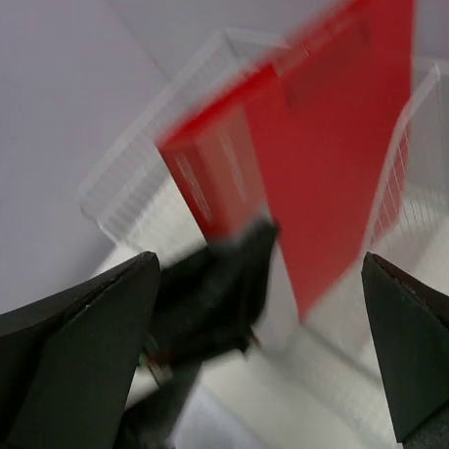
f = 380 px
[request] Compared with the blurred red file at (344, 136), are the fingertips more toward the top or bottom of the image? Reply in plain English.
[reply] The fingertips are closer to the bottom edge than the blurred red file at (344, 136).
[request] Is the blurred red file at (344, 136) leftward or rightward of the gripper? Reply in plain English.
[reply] Easy: right.
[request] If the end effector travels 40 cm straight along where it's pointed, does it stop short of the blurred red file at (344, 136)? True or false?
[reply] False.
